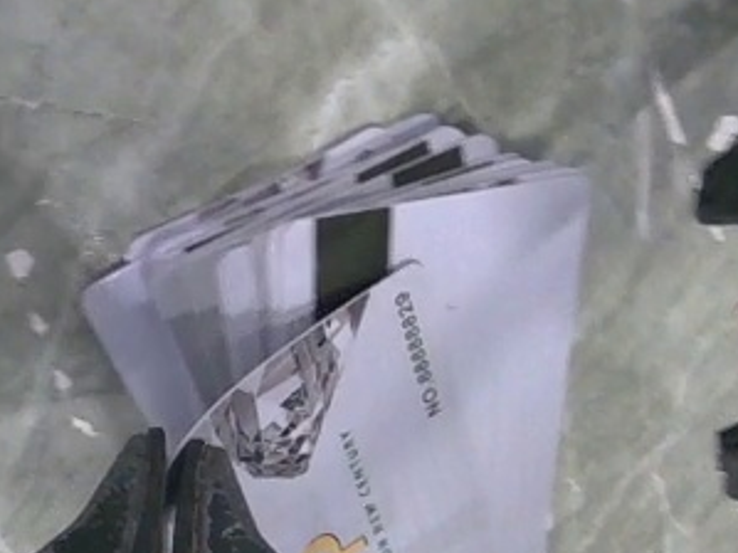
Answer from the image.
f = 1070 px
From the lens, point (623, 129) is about 192 millimetres away.
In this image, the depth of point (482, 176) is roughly 170 millimetres.
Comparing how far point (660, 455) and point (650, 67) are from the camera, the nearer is point (650, 67).
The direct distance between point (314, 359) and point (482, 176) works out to 39 millimetres.
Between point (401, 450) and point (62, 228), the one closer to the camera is point (62, 228).
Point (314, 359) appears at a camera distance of 159 millimetres.
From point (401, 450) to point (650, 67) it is 77 millimetres.
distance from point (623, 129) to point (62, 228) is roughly 98 millimetres
